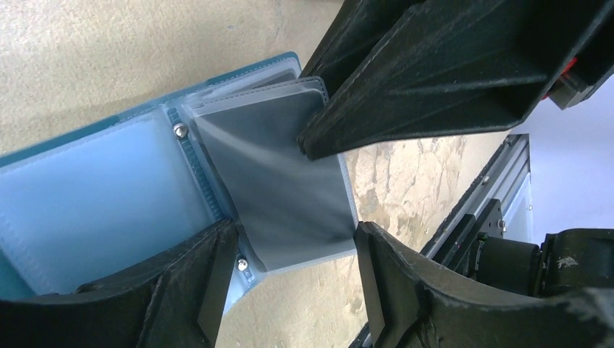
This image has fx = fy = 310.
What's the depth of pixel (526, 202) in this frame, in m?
Roughly 0.575 m.
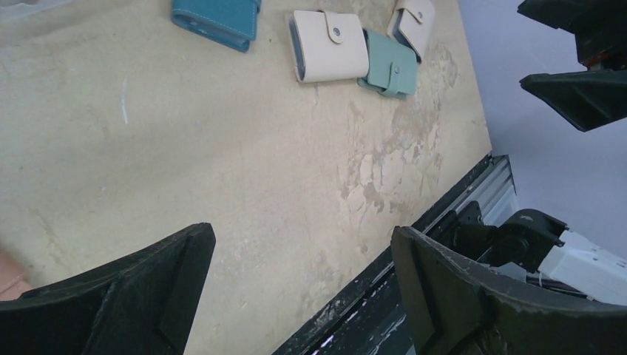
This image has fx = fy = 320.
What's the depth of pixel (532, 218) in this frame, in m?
Roughly 0.464 m.
